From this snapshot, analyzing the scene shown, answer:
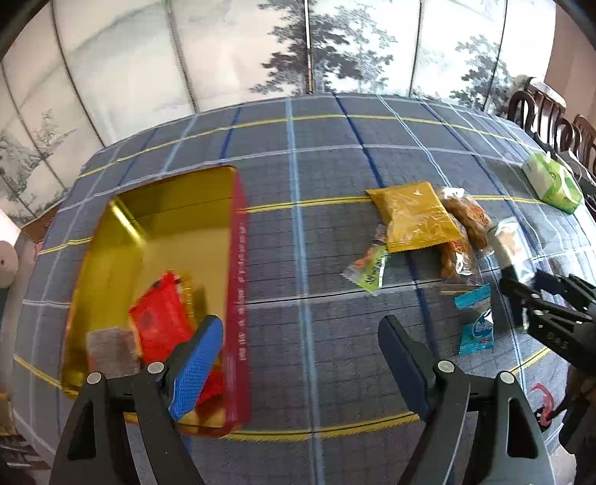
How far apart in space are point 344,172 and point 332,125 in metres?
0.131

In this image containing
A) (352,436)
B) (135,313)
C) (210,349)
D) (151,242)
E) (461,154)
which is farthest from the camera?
(461,154)

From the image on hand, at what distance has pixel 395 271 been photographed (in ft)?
0.661

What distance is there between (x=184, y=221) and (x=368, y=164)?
0.240m

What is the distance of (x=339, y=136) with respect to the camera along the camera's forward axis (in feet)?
1.107

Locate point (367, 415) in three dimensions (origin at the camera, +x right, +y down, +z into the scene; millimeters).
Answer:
(51, 124, 134)

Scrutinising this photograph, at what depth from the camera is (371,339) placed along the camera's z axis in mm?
169

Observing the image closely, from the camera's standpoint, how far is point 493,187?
26.6 centimetres

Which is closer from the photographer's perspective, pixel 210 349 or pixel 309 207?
pixel 210 349

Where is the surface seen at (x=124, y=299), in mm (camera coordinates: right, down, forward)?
(-185, 58, 200)

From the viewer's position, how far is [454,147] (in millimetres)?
325

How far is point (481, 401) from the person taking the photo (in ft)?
0.159

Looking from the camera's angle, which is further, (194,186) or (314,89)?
(314,89)

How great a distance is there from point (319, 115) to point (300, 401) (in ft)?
1.379

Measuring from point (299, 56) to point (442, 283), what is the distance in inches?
35.60

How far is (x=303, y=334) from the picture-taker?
6.93 inches

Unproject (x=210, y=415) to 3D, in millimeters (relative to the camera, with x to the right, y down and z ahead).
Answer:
(-68, 130, 138)

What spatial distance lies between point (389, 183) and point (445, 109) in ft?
1.282

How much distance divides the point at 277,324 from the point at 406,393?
0.128 meters

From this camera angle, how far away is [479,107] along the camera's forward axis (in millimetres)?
861

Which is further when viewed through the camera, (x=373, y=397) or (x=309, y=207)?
(x=309, y=207)

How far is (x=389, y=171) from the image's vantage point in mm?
282

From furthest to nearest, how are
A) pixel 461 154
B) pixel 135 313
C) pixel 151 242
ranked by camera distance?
pixel 461 154, pixel 151 242, pixel 135 313
